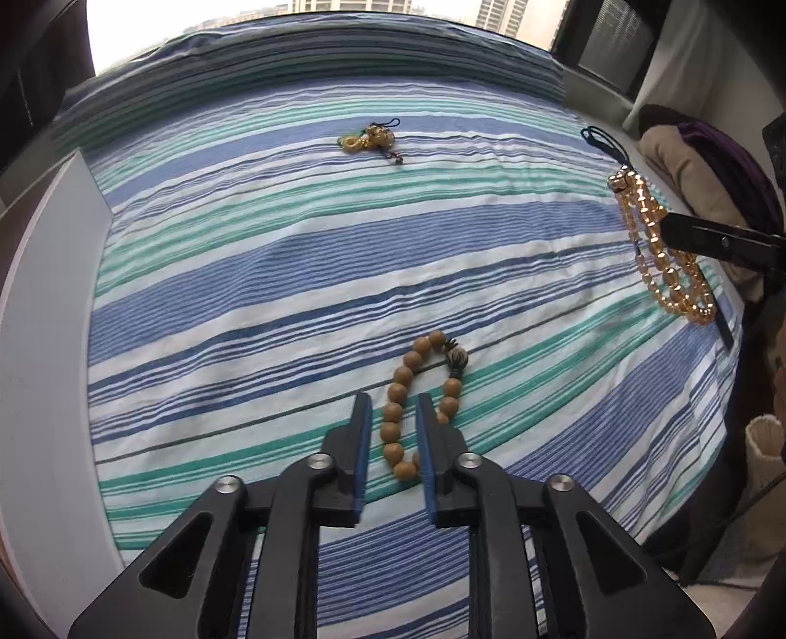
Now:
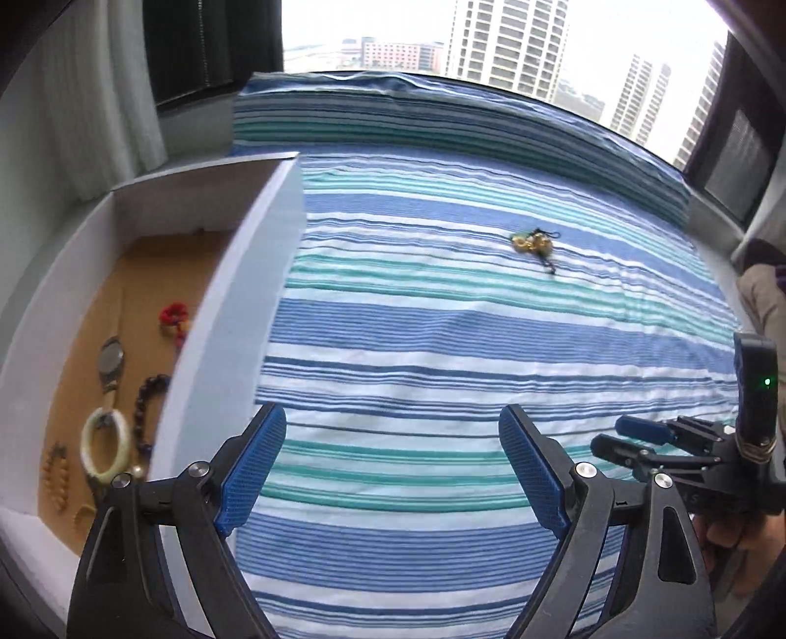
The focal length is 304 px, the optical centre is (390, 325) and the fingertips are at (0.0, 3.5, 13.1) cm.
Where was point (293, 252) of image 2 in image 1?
[99, 255]
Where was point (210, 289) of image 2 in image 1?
out of view
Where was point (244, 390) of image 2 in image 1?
[75, 433]
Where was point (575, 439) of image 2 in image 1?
[486, 355]
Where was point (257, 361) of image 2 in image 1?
[80, 395]
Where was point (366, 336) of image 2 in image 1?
[172, 317]
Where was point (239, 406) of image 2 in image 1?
[75, 454]
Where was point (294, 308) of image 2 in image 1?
[104, 317]
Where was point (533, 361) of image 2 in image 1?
[391, 270]
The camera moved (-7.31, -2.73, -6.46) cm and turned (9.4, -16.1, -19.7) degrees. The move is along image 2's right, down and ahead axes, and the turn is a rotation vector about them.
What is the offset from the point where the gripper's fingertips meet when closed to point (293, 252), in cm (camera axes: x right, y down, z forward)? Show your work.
Same point in image 1: (99, 255)
Lens distortion: too large to triangulate
Estimated depth ~ 32.2 cm
Right of the camera ~ -10.9 cm
Down from the camera ~ -8.2 cm
From the fingertips = (right, down, depth) - fingertips = (-10.9, -8.2, 32.2) - (0.0, 3.5, 13.1) = (-10.9, -11.7, 19.1) cm
Between the fingers? no
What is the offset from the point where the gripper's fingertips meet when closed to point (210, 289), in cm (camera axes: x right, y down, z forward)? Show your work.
Same point in image 1: out of view, so can't triangulate
Estimated depth ~ 16.9 cm
Right of the camera ~ -11.5 cm
Down from the camera ~ -2.3 cm
From the fingertips = (right, down, depth) - fingertips = (-11.5, -2.3, 16.9) - (0.0, 3.5, 13.1) = (-11.5, -5.8, 3.8) cm
Between the fingers? no
